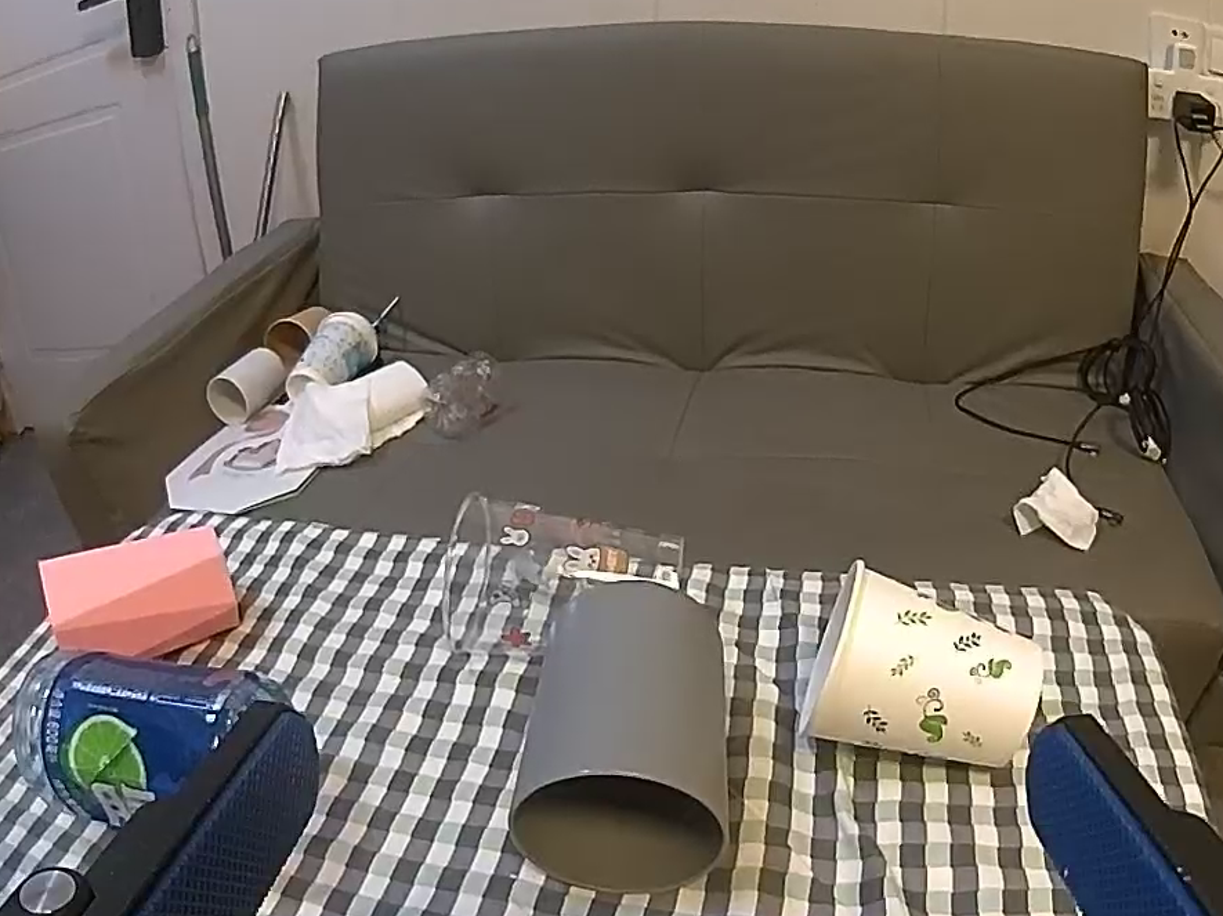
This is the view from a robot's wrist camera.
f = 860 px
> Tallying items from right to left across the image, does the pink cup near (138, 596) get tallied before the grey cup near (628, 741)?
No
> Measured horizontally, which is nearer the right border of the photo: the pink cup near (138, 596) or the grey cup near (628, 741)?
The grey cup
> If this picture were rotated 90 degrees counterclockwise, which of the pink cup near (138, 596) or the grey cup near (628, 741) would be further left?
The pink cup
